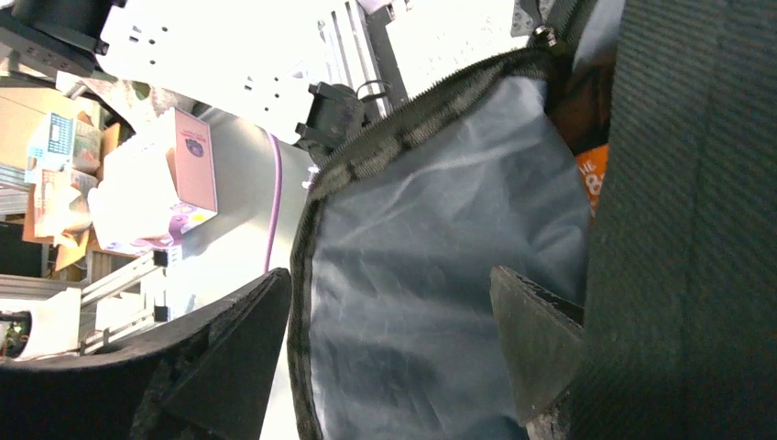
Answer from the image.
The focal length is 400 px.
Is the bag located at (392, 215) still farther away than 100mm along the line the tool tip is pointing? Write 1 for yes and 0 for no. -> 0
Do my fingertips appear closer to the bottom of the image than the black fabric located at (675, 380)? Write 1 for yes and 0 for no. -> 0
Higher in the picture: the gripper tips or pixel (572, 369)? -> the gripper tips
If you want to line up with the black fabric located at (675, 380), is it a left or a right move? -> right
